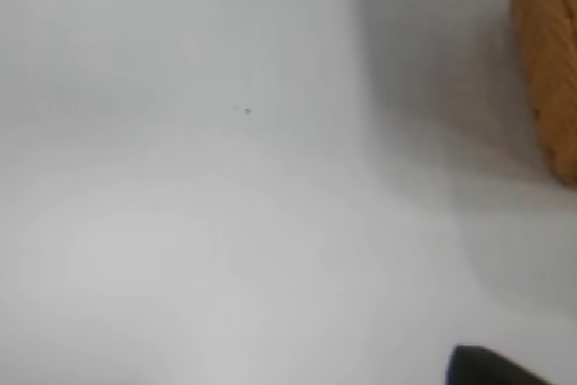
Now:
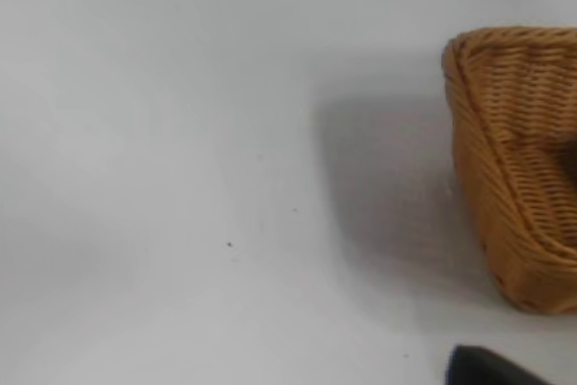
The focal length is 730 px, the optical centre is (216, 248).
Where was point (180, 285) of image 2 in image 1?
[190, 154]
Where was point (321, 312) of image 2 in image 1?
[346, 186]
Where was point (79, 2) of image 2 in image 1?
out of view
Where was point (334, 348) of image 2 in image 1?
[358, 229]
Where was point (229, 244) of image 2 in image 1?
[246, 105]
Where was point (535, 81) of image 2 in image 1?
out of view
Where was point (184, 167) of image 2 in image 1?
[195, 11]
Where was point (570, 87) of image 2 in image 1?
out of view
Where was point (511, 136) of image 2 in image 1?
out of view
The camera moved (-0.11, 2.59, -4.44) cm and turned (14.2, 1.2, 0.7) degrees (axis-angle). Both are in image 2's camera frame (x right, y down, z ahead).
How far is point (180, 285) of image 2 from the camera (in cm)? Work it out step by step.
Match in image 1: (190, 154)
Lens distortion: small
Corrected for the turn = (190, 154) rotated by (-14.2, -1.2, -0.7) degrees = (175, 336)
Shift in y = 336 − 285 = 51 px
Pixels from centre = 336 − 248 = 88 px
Depth = (focal length × move down − pixels from centre × move ahead) / shift = (730 × 2.59 − 88 × (-4.44)) / 51 = (1890.7 − (-390.72)) / 51 = 2281.42 / 51 = 44.7 cm
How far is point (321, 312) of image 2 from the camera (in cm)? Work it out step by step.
Match in image 1: (346, 186)
Lens distortion: small
Corrected for the turn = (346, 186) rotated by (-14.2, -1.2, -0.7) degrees = (332, 367)
Shift in y = 367 − 312 = 55 px
Pixels from centre = 367 − 248 = 119 px
Depth = (focal length × move down − pixels from centre × move ahead) / shift = (730 × 2.59 − 119 × (-4.44)) / 55 = (1890.7 − (-528.36)) / 55 = 2419.06 / 55 = 44.0 cm
